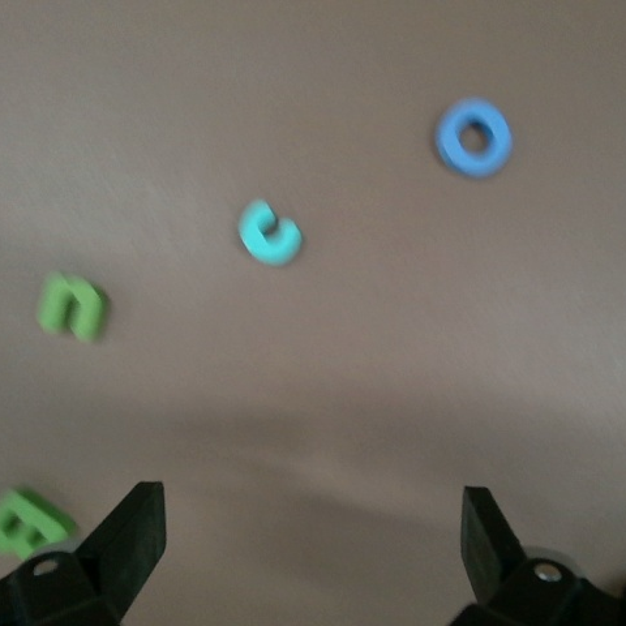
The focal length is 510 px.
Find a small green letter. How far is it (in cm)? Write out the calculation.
Pixel: (73, 305)
Edge pixels: (41, 299), (103, 315)
Size in the image = √((103 − 41)² + (315 − 299)²) = 64 px
Physical size ≈ 2.7 cm
Depth = focal length × physical size ÷ size in the image = 510 × 2.7 ÷ 64 = 21.5 cm
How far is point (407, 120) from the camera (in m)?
0.236
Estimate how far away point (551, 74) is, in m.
0.242
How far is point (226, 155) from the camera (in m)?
0.228
